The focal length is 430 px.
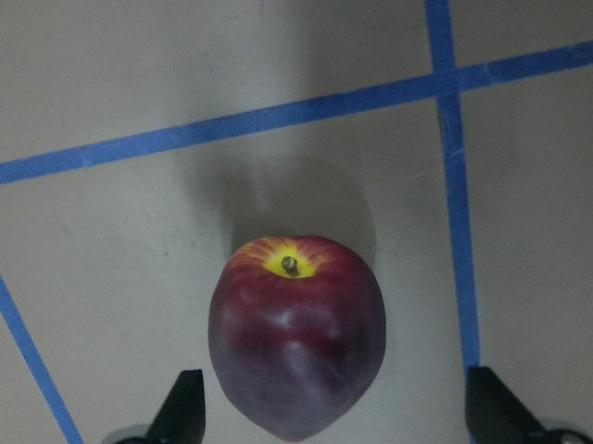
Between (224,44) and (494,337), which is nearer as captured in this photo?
(224,44)

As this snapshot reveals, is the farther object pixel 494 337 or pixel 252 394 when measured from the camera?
pixel 494 337

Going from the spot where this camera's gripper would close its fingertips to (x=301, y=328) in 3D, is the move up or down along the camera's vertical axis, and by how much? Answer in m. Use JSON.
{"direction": "up", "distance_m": 0.019}

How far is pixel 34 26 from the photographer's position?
18.2 centimetres

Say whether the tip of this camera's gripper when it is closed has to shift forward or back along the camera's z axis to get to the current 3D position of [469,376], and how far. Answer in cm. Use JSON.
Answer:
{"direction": "back", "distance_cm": 1.9}

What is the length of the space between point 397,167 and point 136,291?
148mm

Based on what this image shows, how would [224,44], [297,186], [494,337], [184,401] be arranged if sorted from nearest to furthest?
[184,401]
[224,44]
[297,186]
[494,337]

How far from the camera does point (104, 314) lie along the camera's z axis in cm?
23.1

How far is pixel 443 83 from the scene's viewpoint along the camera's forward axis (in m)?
0.189

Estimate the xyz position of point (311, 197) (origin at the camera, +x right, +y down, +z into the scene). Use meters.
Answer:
(0.006, -0.013, 0.207)

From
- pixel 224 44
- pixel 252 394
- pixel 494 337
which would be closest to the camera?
pixel 252 394

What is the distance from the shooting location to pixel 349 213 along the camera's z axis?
0.210 meters

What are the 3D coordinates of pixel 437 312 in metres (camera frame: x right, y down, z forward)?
(0.074, 0.047, 0.228)

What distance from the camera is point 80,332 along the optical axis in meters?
0.235

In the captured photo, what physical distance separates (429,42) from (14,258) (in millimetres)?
226

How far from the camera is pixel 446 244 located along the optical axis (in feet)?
0.706

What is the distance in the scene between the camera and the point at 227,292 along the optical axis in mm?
166

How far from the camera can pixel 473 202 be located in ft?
0.681

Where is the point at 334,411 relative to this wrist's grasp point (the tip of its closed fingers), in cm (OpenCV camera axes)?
(0.2, 1.6, 0.7)

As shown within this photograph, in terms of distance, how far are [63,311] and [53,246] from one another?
38mm

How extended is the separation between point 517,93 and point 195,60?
0.143 m

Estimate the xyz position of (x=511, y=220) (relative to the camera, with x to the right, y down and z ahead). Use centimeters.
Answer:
(10.4, -0.2, 21.1)

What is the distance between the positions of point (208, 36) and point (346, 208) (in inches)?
3.89

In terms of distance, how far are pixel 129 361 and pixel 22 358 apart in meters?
0.059

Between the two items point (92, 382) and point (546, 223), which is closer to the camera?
point (546, 223)

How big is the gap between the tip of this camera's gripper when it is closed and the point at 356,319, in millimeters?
23

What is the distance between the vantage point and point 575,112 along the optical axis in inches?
7.58
